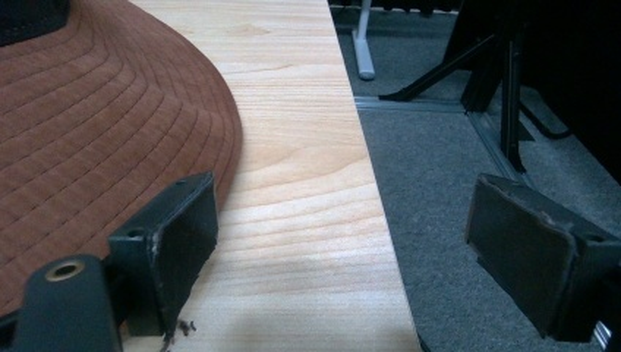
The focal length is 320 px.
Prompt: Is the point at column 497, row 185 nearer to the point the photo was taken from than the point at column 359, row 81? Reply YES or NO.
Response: YES.

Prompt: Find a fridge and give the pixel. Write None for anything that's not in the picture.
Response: None

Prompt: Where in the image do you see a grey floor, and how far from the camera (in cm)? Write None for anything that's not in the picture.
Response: column 440, row 182, 100.2 cm

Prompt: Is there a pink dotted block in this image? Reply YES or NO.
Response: NO.

